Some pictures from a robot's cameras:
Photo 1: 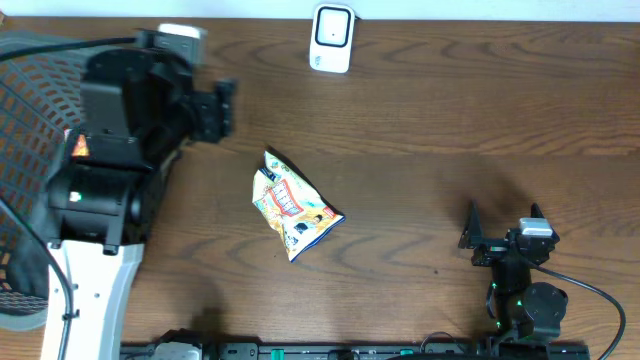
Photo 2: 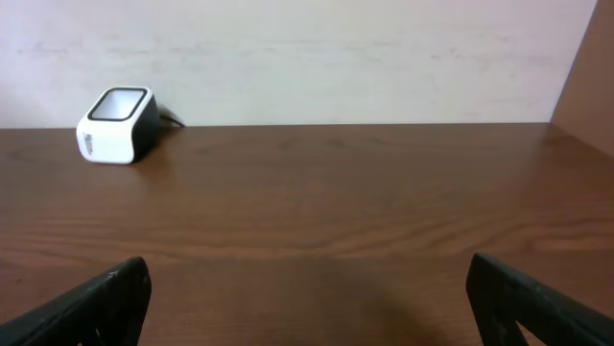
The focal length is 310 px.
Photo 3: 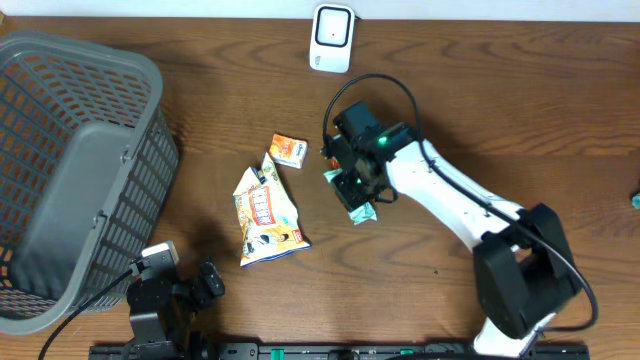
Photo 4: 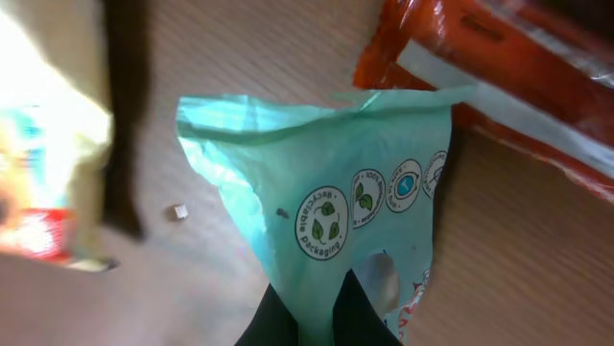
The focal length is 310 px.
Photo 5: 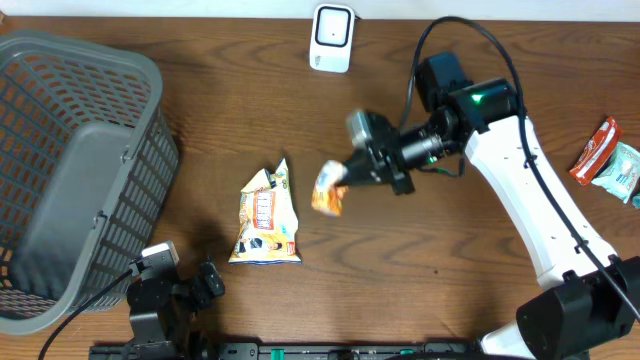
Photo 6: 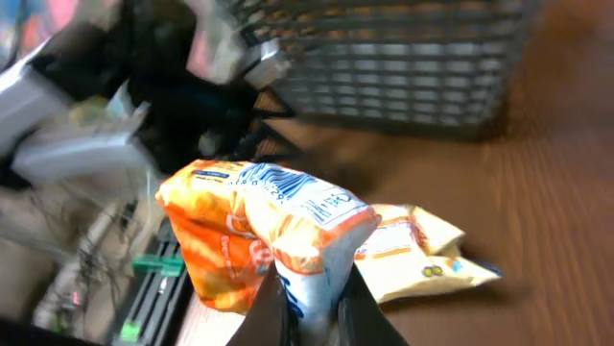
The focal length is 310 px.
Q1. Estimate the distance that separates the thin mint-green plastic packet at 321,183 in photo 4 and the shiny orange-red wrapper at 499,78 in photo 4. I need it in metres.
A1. 0.090 m

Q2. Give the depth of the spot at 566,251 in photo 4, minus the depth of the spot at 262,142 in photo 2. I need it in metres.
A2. -0.399 m

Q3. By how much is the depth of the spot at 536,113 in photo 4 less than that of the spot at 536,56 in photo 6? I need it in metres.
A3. 0.420 m

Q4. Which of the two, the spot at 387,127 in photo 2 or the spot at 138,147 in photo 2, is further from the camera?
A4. The spot at 387,127 in photo 2

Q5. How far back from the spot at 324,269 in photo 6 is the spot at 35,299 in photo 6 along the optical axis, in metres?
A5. 1.413 m

